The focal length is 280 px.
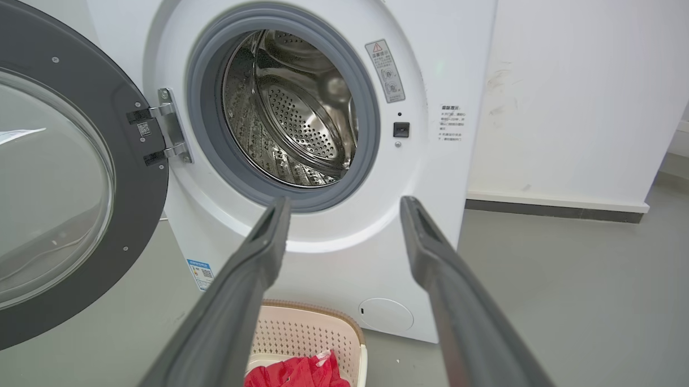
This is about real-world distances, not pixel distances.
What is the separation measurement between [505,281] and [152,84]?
0.934 metres

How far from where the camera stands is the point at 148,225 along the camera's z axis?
0.488 meters

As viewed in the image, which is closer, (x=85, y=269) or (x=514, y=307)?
(x=85, y=269)

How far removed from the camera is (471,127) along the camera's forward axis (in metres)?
0.356

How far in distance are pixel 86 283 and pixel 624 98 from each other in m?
1.321

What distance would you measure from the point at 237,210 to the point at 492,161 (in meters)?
0.832

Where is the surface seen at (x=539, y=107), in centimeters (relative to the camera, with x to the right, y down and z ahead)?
(59.1, -26.0, 83.8)

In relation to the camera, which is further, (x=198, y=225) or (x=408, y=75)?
(x=198, y=225)

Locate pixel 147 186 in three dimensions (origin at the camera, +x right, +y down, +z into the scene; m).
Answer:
(-0.344, -0.012, 0.476)

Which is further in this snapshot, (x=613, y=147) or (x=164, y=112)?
(x=613, y=147)

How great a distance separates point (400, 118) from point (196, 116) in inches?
14.02

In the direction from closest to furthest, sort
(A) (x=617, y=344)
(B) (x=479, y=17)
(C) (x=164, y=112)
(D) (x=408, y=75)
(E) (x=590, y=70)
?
(B) (x=479, y=17), (D) (x=408, y=75), (C) (x=164, y=112), (A) (x=617, y=344), (E) (x=590, y=70)

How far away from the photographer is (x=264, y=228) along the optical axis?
96mm

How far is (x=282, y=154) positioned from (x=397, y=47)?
0.574 meters

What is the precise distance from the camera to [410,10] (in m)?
0.312

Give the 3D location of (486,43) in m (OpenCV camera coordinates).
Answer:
(0.158, -0.168, 0.308)

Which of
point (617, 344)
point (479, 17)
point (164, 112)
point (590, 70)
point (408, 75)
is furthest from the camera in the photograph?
point (590, 70)

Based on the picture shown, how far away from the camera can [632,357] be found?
55.9 cm

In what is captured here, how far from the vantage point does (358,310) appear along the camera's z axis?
1.975 feet

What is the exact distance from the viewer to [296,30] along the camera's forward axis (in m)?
0.366

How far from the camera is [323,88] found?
2.581 feet

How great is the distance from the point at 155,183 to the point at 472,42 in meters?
0.535

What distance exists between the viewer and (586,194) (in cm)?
92.3
